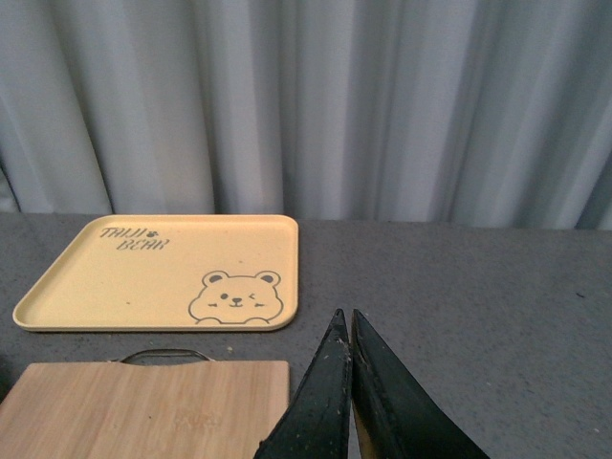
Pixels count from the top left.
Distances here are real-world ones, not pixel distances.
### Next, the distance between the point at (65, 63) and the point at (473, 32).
approximately 526 millimetres

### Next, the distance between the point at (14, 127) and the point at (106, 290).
approximately 271 millimetres

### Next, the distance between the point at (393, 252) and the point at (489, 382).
approximately 221 millimetres

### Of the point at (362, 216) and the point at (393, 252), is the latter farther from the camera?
no

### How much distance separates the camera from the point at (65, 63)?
approximately 493 millimetres

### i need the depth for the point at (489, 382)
approximately 357 millimetres

